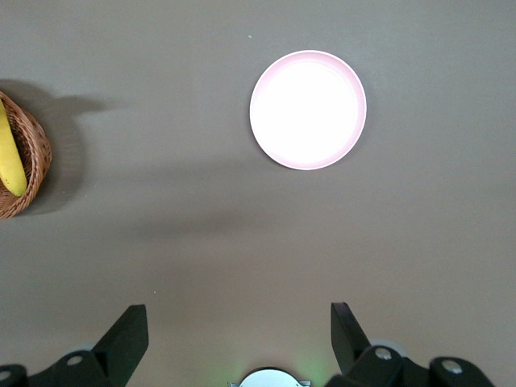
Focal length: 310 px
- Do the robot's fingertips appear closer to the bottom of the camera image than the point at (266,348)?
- no
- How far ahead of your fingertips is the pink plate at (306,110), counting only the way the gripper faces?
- 0.397m
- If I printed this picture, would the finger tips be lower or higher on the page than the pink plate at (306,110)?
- lower
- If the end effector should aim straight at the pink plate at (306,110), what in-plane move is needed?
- 0.095m right, then 0.162m up
